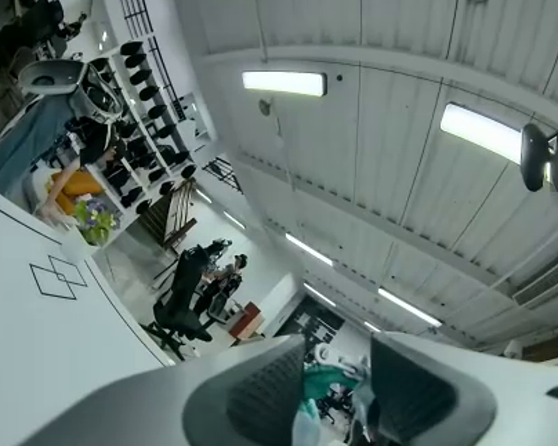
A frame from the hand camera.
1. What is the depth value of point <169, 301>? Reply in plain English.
That's 1.82 metres.
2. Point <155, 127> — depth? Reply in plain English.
2.62 metres, roughly.
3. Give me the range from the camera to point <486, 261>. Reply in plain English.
1.59 metres, roughly.
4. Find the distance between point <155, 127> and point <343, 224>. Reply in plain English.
Roughly 3.10 metres in a straight line.
